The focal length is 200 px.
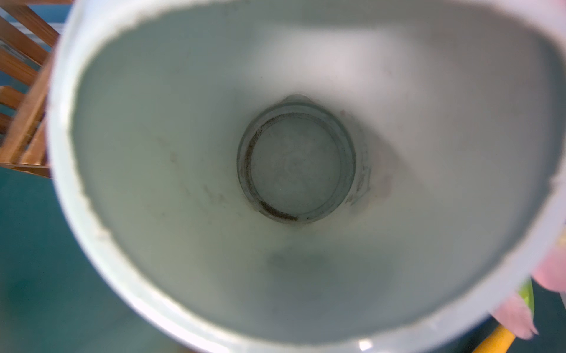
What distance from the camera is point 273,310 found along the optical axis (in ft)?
0.174

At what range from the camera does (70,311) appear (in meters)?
0.323

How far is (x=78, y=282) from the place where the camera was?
33.6 cm

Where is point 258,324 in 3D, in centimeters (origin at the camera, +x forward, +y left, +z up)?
(4.8, 0.6, -3.6)

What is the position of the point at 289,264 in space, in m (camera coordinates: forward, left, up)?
(0.077, -0.003, -0.035)

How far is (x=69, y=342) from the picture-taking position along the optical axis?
309mm

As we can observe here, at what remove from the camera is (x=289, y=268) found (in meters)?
0.074

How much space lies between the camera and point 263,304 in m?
0.055

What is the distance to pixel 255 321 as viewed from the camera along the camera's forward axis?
0.159 feet

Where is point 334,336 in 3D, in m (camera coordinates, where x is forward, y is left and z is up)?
(0.046, -0.012, -0.037)

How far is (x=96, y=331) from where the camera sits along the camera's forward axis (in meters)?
0.313

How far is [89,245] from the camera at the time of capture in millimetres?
43
